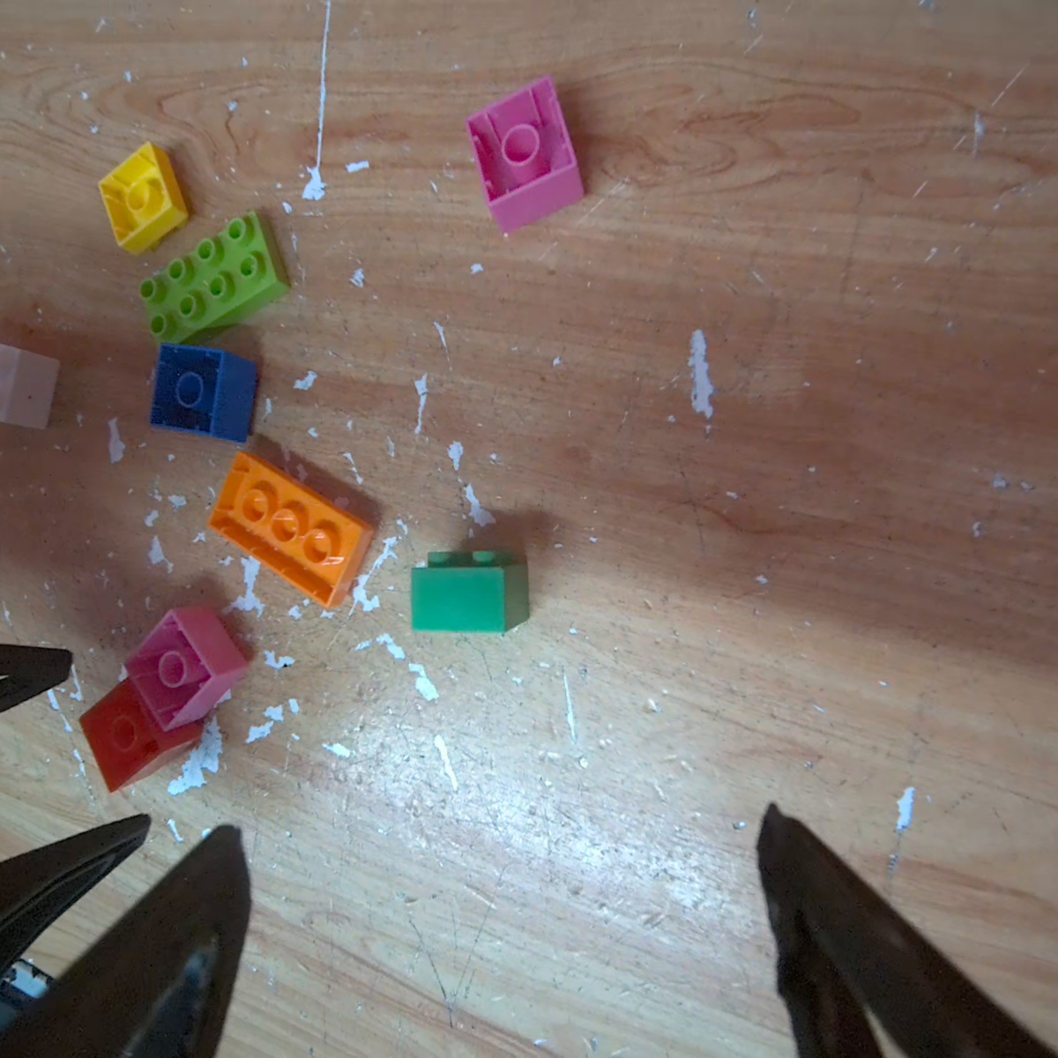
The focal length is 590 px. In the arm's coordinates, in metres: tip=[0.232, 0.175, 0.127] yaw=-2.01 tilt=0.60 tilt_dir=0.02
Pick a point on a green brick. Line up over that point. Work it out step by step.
Green brick: pixel (467, 593)
Spot straight below the gripper: (605, 694)
Offset right in the image ~ -0.039 m
Offset up in the image ~ 0.033 m
Image right, in the arm's axes = (cos(yaw), sin(yaw)) = (cos(-2.01), sin(-2.01)) = (-0.425, -0.905)
Image up, in the arm's axes = (-sin(yaw), cos(yaw)) = (0.905, -0.425)
Move = offset right * image right + offset up * image up = -0.039 * (-0.425, -0.905) + 0.033 * (0.905, -0.425) = (0.046, 0.021) m
Target = tip + move = (0.232, 0.175) + (0.046, 0.021) = (0.278, 0.196) m
Length of the move = sqrt(0.046**2 + 0.021**2) = 0.051 m
Already lined up (within 0.02 m)? 0.051 >= 0.02, so no
